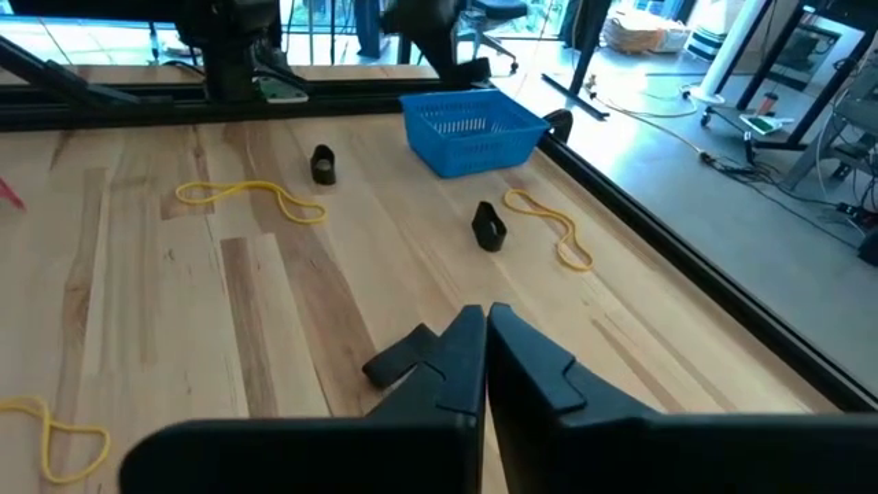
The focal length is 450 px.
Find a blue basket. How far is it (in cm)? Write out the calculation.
Location: (498, 137)
Opposite edges: (407, 138), (548, 124)
Size in pixels = sqrt((548 - 407)^2 + (138 - 124)^2) = 142 px
Actual size: about 17.0 cm
Depth = focal length * actual size / size in pixels = 450 * 17.0 / 142 = 53.9 cm
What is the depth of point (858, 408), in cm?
33.7
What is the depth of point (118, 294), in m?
0.319
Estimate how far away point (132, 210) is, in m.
0.388
